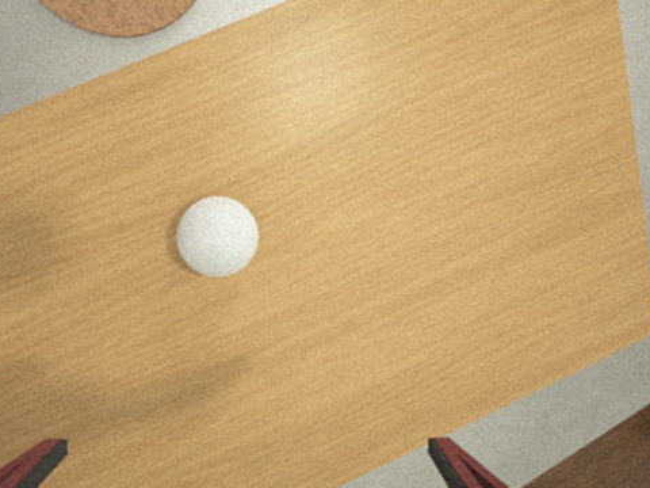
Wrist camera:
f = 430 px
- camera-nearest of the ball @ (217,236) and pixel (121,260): The ball @ (217,236).
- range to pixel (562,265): 0.312 meters.
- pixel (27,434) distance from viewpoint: 0.248 meters.
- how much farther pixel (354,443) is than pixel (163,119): 0.087 meters.
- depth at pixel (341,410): 0.299 meters.
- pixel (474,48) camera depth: 0.255 meters.
